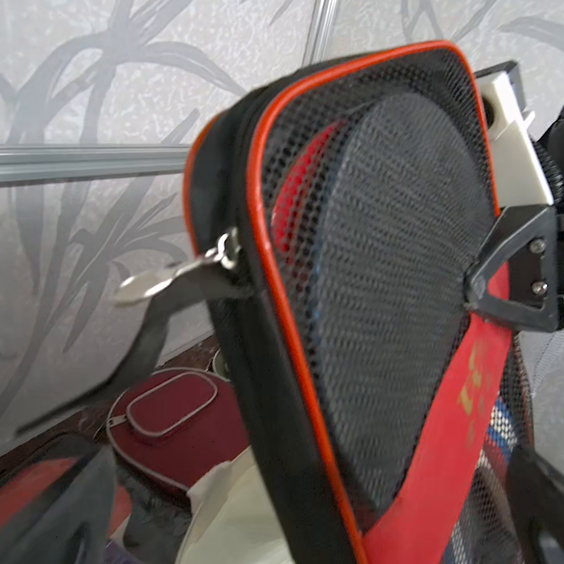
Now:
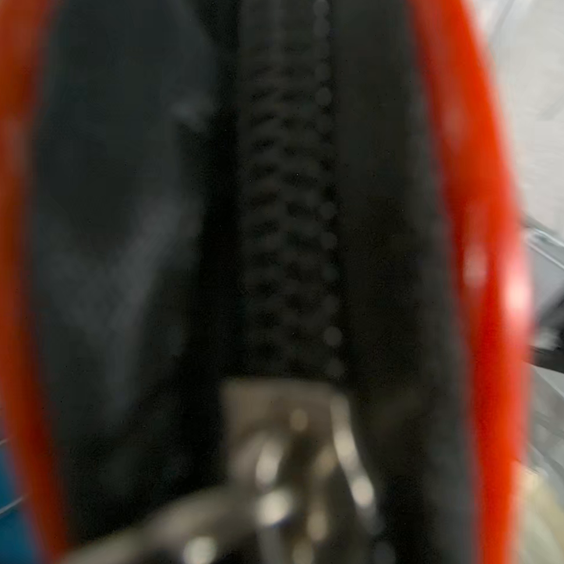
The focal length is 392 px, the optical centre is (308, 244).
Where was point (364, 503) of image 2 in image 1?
moved
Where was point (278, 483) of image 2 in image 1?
moved
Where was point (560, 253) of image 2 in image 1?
hidden
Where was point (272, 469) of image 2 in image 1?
moved
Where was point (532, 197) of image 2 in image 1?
hidden
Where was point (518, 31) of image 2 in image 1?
[335, 19]
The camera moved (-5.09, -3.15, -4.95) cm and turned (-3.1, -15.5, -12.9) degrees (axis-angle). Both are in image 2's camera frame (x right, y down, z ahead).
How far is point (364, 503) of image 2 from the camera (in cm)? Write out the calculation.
In image 1: it moved, so can't triangulate
Depth by eye ~ 6.1 cm
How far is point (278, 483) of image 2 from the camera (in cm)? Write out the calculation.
In image 1: it moved, so can't triangulate
Depth by eye ~ 6.2 cm
